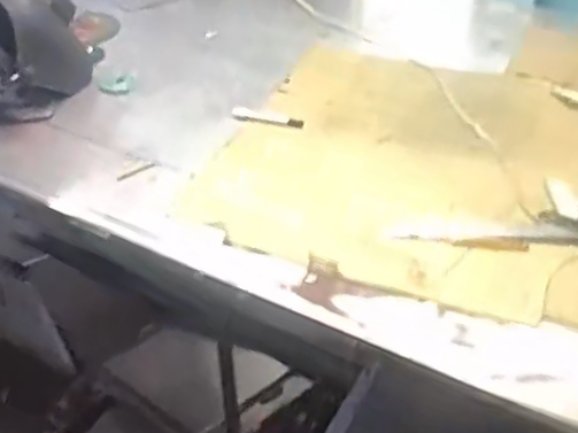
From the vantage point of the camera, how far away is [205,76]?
1.554m

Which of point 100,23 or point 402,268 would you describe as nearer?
point 402,268

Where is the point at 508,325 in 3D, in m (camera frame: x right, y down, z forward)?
(0.287, 0.143, 0.971)

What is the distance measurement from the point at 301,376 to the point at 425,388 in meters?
0.298

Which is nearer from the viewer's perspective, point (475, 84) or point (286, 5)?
point (475, 84)

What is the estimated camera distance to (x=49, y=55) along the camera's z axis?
1376 millimetres

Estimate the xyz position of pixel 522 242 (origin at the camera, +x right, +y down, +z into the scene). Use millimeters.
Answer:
(339, 38, 1078)

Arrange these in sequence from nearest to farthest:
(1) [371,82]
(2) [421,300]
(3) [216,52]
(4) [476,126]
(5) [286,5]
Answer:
(2) [421,300]
(4) [476,126]
(1) [371,82]
(3) [216,52]
(5) [286,5]

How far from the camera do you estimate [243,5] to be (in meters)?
1.844

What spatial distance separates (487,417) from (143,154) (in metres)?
0.976

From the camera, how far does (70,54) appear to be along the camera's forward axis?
4.735ft

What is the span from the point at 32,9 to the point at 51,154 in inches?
10.87

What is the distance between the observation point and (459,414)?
5.573 feet

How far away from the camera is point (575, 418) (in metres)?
0.880

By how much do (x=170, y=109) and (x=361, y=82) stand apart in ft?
1.282

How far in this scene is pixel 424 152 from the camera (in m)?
1.300

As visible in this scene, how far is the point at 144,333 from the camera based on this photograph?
6.275 ft

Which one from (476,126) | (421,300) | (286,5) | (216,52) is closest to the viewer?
(421,300)

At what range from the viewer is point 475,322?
0.977m

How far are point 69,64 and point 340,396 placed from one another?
0.948 metres

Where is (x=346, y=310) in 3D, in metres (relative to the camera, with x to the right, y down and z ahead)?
(0.076, 0.126, 0.976)

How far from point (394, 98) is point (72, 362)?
3.826 ft

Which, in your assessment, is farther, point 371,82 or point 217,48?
point 217,48
